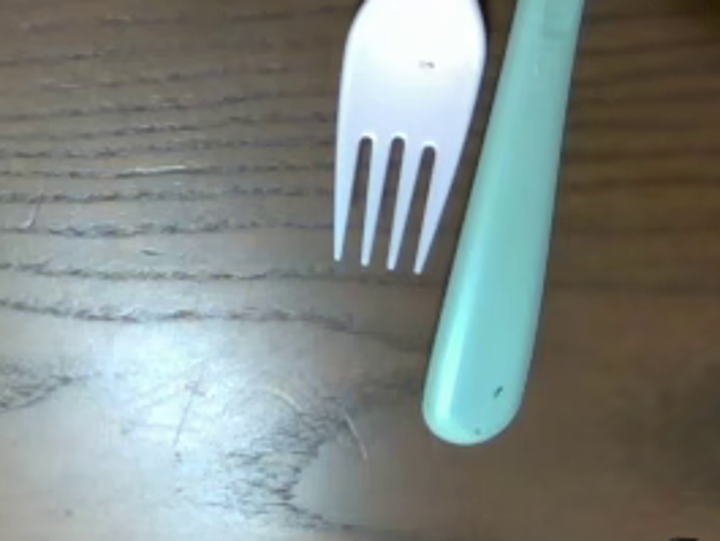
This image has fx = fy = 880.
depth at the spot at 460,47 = 16.4 cm
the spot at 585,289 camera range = 19.1 cm
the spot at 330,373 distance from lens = 19.5 cm
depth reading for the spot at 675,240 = 18.7 cm
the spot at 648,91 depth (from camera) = 17.6 cm
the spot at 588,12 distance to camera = 17.0 cm
